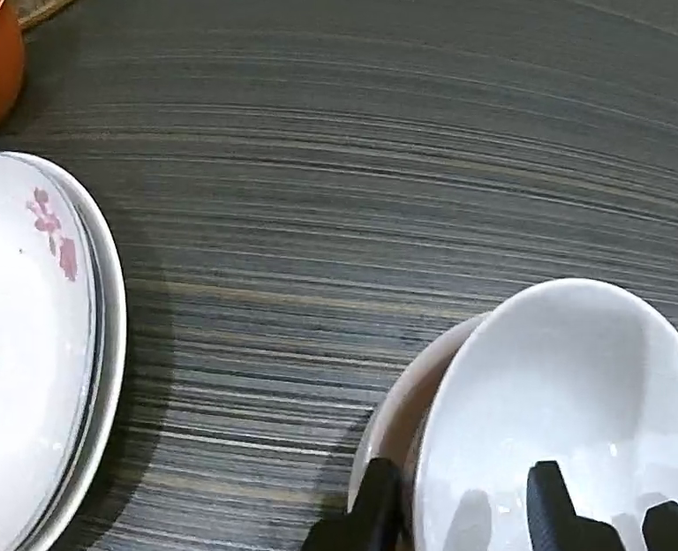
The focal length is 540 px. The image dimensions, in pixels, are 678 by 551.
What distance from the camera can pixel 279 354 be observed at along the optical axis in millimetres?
211

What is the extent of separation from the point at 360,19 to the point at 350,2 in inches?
0.72

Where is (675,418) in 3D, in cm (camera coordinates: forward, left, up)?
(12.7, -9.3, -4.0)

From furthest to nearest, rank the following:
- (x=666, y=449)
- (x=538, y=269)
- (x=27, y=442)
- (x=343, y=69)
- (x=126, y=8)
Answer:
(x=126, y=8) > (x=343, y=69) > (x=538, y=269) > (x=27, y=442) > (x=666, y=449)

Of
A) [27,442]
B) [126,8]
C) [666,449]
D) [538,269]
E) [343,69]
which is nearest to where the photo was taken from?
[666,449]

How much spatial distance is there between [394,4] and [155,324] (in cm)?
22.0

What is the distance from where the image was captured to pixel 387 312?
217 mm

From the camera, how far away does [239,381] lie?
206 millimetres

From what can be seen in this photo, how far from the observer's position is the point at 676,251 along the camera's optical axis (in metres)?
0.23

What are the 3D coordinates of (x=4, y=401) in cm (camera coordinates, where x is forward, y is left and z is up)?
(19.5, 14.5, -4.7)

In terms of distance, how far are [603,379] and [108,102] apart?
26.6 cm

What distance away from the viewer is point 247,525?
18.5 cm

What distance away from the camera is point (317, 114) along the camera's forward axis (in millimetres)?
257

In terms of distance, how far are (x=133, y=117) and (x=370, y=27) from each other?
0.14m

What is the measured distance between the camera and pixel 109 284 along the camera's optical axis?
18.5 centimetres

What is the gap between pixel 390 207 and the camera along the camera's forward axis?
23.7 centimetres

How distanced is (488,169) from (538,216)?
0.109ft

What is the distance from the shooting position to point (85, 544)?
180 mm

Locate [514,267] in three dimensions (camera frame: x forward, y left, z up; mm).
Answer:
(225, -75, 4)

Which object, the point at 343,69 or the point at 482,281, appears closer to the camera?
the point at 482,281

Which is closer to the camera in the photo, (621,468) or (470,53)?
(621,468)

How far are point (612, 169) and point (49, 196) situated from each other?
10.29 inches
